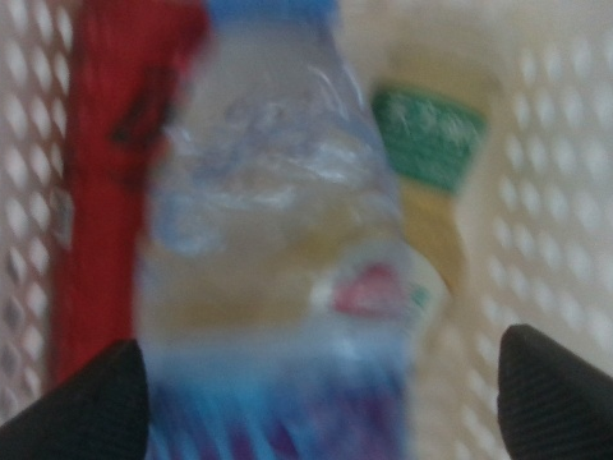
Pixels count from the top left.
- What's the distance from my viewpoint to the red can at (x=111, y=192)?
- About 21.7 centimeters.
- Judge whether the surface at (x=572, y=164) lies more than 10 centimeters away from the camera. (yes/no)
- Yes.
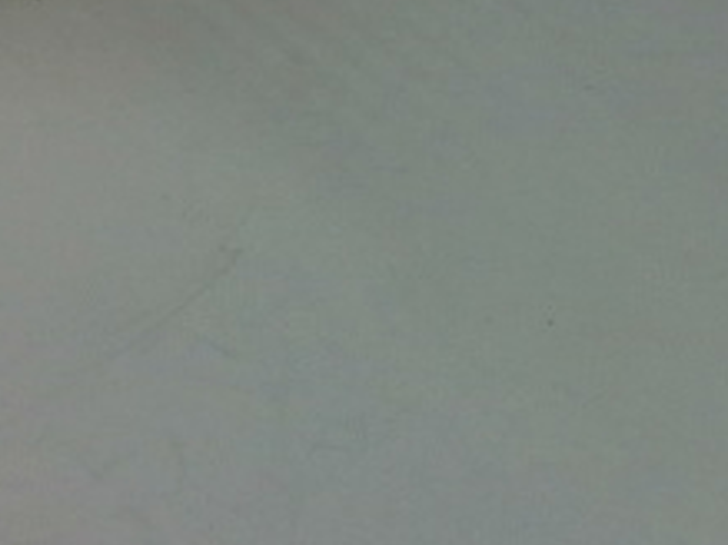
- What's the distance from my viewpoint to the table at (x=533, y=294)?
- About 48.7 centimeters.
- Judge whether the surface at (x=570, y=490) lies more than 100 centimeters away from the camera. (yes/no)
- No.
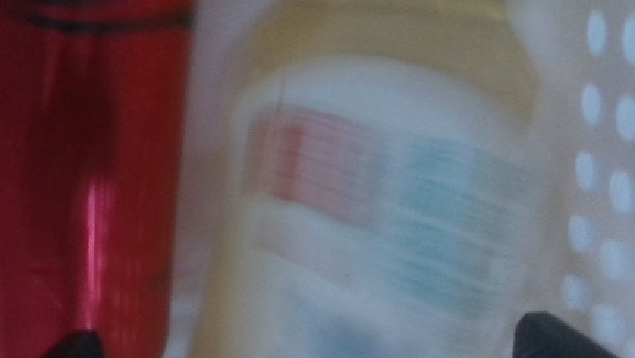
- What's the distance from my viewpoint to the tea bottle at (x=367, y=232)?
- About 18.2 centimeters.
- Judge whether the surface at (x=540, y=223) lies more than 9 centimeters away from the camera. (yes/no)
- Yes.
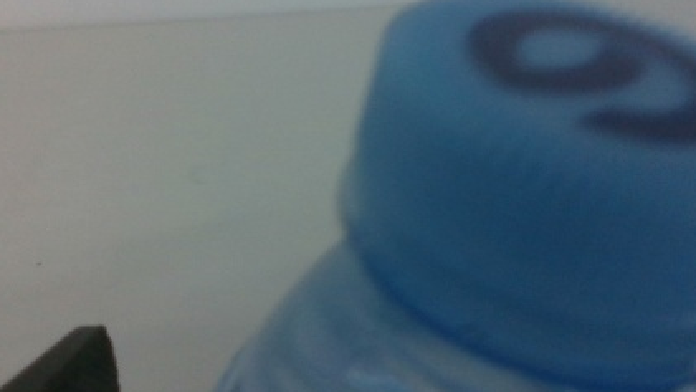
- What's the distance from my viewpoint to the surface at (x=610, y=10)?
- About 56.2 centimeters.
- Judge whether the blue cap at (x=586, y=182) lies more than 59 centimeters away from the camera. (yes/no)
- No.
